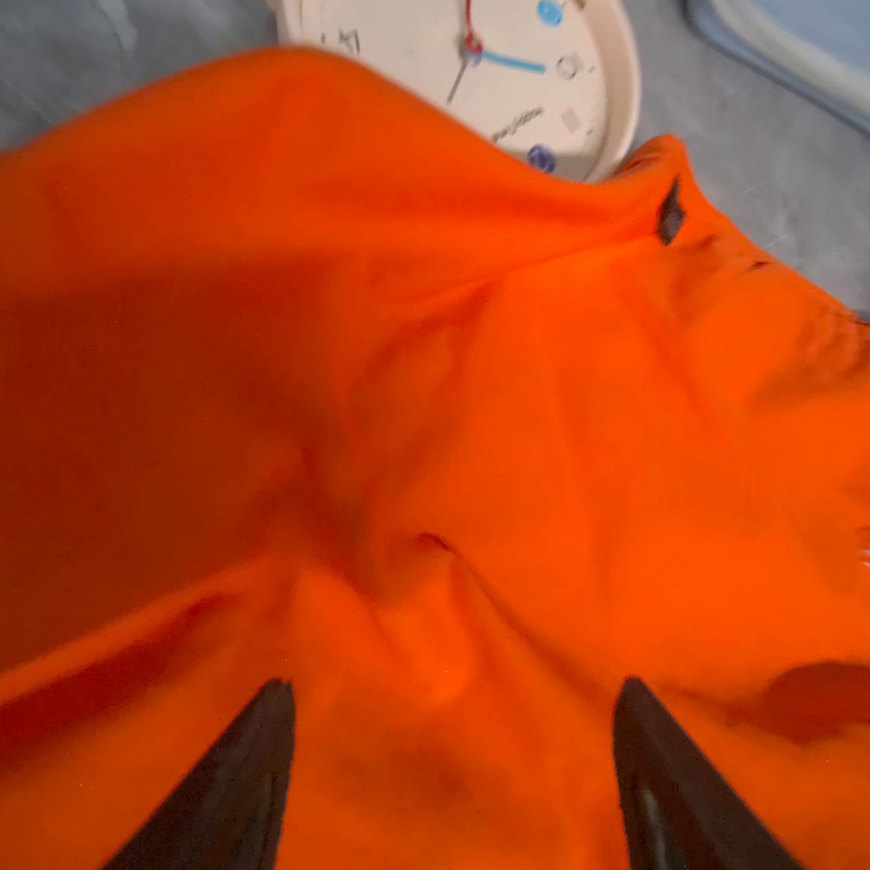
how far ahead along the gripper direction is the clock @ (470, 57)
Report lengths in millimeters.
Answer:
143 mm
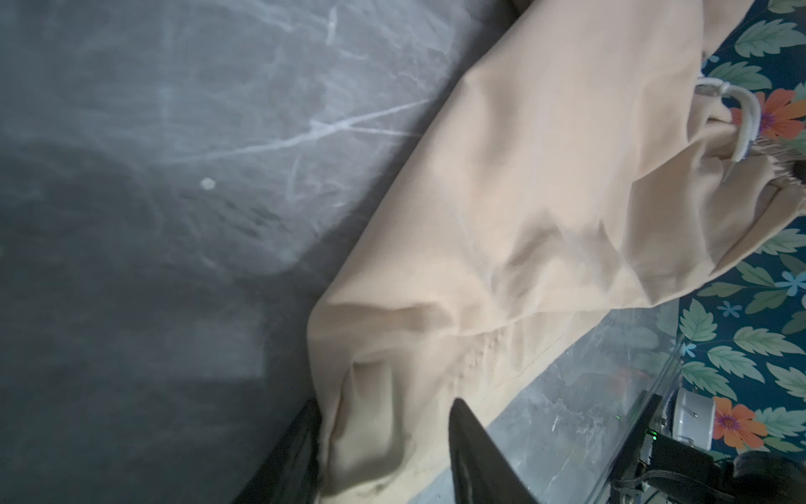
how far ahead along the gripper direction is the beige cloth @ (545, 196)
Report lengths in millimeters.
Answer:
81 mm
